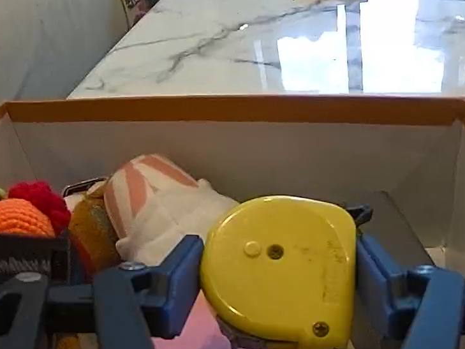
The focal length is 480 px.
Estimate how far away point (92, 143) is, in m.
0.284
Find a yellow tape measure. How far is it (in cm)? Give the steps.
Pixel: (279, 260)
Endpoints: (201, 267), (354, 284)
Size in the image = sqrt((354 - 201)**2 + (284 - 267)**2) = 154 px
Real size ~ 3.7 cm
Depth = focal length * real size / size in the image = 480 * 3.7 / 154 = 11.5 cm
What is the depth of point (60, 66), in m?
1.110
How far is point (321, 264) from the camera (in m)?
0.109
